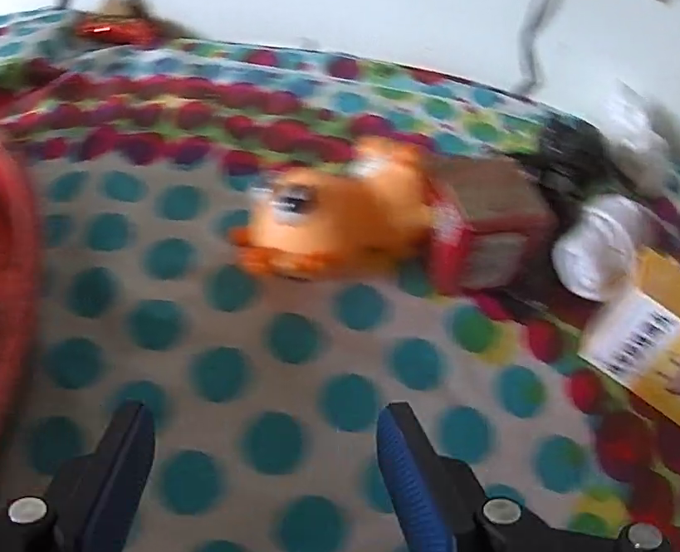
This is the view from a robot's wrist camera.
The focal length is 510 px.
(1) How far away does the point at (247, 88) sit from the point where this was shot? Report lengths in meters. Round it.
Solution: Roughly 0.32 m.
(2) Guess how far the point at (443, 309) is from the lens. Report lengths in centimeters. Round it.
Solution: Roughly 22 cm.
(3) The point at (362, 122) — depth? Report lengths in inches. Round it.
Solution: Roughly 12 in.
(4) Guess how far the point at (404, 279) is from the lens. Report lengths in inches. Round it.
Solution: Roughly 9 in.
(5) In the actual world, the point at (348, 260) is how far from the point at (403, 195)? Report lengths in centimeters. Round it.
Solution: Roughly 3 cm.
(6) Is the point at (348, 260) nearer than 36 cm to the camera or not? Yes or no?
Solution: Yes.
